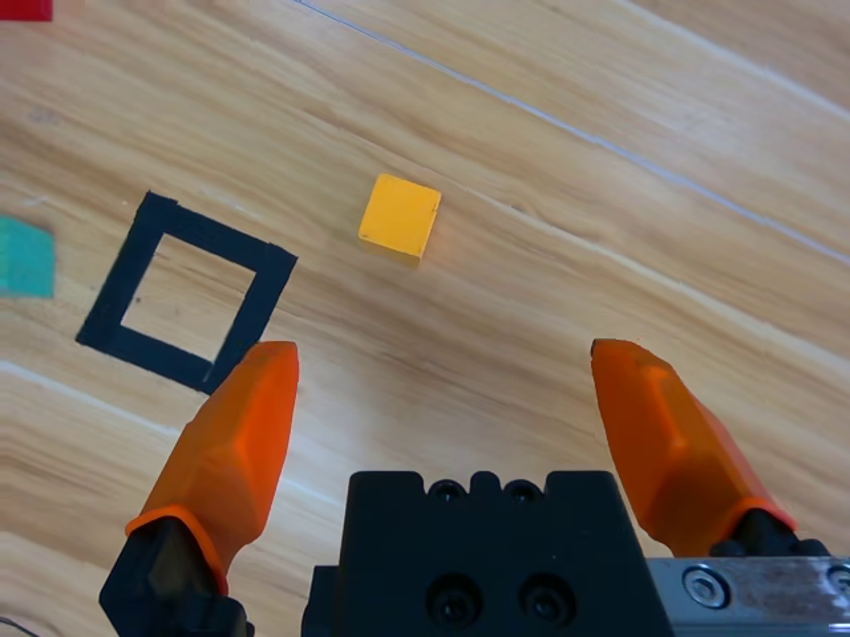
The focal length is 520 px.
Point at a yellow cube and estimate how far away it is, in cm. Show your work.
Position in the image: (400, 215)
Endpoints: (388, 248), (411, 182)
Apparent size = sqrt((411 - 388)^2 + (248 - 182)^2) = 70 px
Physical size: about 4.1 cm
Depth = focal length * physical size / apparent size = 520 * 4.1 / 70 = 30.5 cm
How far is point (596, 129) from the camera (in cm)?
34.9
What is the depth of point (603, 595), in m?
0.062
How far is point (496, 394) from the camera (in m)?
0.336
